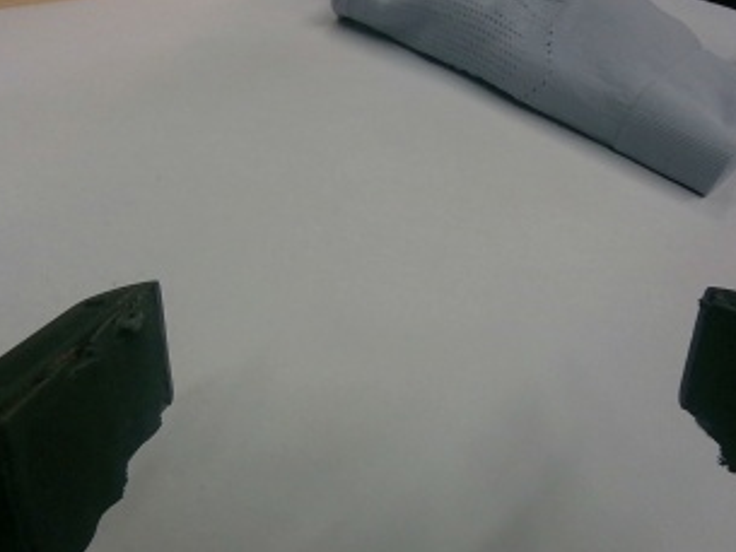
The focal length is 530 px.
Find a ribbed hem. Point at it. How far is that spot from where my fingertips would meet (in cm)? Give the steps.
Where the fingertips would meet: pixel (421, 319), depth: about 11.4 cm
Ribbed hem: pixel (701, 112), depth: about 26.2 cm
Ahead = object depth - fingertip depth = 26.2 - 11.4 = 14.8 cm
Right of the fingertips: about 15.4 cm
Down from the fingertips: about -9.5 cm
Distance = sqrt(ahead^2 + right^2 + down^2) = sqrt(14.8^2 + 15.4^2 + (-9.5)^2) = 23.4 cm
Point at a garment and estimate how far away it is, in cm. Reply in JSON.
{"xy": [594, 59], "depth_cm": 28.6}
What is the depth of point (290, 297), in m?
0.189
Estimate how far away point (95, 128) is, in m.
0.251
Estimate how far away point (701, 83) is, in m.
0.266
